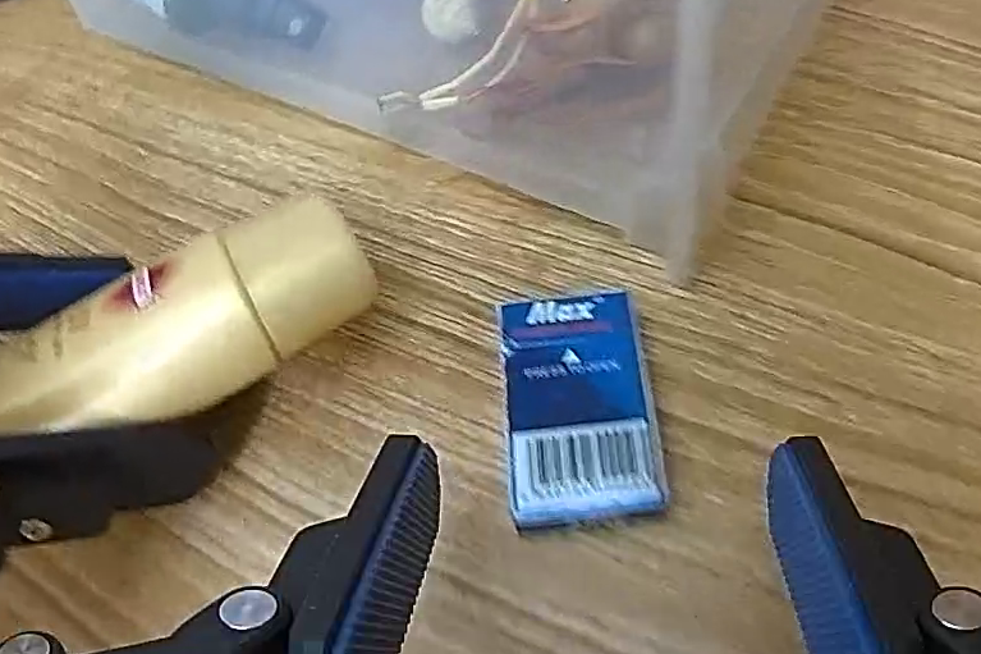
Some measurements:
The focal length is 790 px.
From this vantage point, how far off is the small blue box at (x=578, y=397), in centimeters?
Approximately 14.4 cm

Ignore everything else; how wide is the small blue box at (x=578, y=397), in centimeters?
Approximately 2.6 cm

